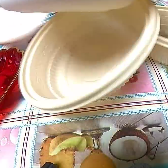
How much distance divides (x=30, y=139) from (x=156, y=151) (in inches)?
4.61

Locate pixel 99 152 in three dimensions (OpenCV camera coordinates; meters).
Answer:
(0.011, 0.055, 0.112)

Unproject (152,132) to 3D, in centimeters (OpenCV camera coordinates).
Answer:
(5.8, 4.1, 11.4)

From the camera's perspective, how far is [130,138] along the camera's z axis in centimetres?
11.5

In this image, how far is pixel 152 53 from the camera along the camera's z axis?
7.03 inches

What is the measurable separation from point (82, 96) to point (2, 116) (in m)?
0.123

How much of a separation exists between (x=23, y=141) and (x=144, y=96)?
0.430ft

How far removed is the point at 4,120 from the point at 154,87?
17.7cm

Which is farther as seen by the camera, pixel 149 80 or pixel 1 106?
pixel 1 106

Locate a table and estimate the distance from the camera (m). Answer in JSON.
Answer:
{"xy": [165, 103], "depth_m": 0.133}

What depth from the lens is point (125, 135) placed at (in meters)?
0.118

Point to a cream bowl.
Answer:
[89, 54]

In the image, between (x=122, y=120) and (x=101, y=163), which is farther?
(x=122, y=120)

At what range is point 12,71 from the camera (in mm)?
223

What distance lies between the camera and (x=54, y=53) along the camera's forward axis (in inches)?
7.81

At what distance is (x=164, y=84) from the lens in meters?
0.152

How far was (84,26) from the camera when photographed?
0.200 metres

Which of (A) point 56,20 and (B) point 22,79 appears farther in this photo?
(A) point 56,20

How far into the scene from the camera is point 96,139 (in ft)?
0.398
